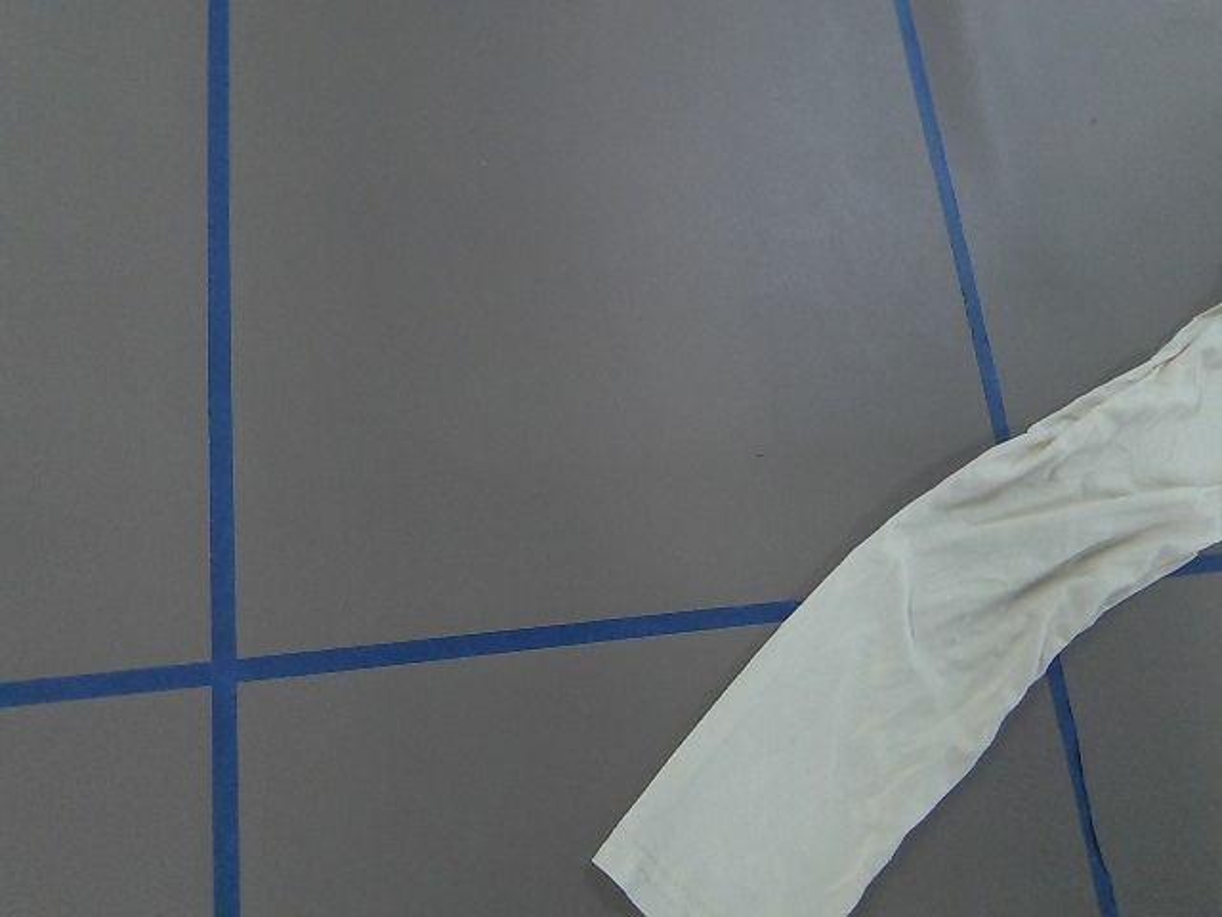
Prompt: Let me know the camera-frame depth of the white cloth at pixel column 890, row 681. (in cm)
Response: 43.2

